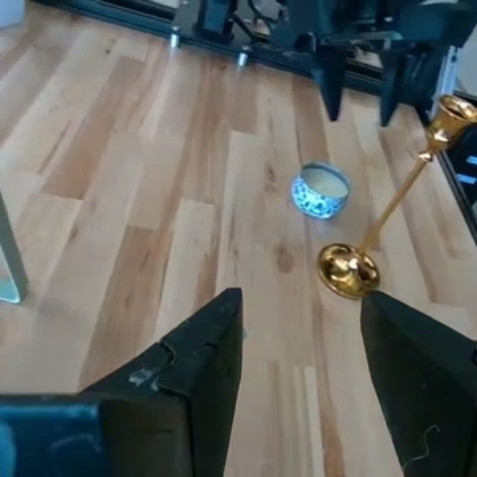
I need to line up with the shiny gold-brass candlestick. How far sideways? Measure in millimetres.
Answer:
right 71 mm
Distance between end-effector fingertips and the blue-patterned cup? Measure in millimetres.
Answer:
379 mm
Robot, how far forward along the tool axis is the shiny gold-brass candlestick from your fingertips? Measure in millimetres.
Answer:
291 mm
